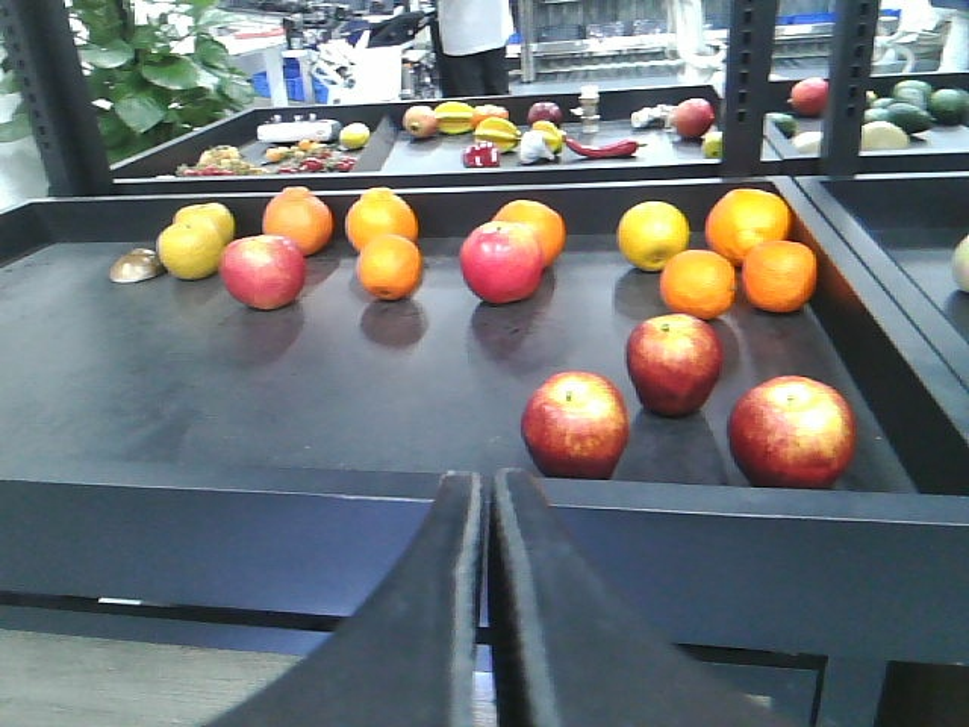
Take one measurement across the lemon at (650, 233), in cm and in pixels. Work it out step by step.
Actual size ≈ 8.2 cm
Edges: (625, 256), (679, 210)
Apparent size = √((679 − 625)² + (256 − 210)²) = 71 px
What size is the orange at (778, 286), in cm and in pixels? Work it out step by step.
Actual size ≈ 7.3 cm
Edges: (778, 241), (778, 312)
Apparent size = 312 − 241 = 71 px
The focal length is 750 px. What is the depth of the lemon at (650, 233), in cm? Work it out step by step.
Depth = focal length × actual size / apparent size = 750 × 8.2 / 71 = 86.6 cm
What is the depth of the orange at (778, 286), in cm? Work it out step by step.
Depth = focal length × actual size / apparent size = 750 × 7.3 / 71 = 77.1 cm
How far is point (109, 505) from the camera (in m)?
0.481
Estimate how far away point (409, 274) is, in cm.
87.2
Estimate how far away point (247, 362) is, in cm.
76.7
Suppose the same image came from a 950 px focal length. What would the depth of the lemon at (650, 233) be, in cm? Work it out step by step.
Depth = focal length × actual size / apparent size = 950 × 8.2 / 71 = 109.7 cm
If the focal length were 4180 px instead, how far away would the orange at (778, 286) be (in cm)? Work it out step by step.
Depth = focal length × actual size / apparent size = 4180 × 7.3 / 71 = 429.8 cm
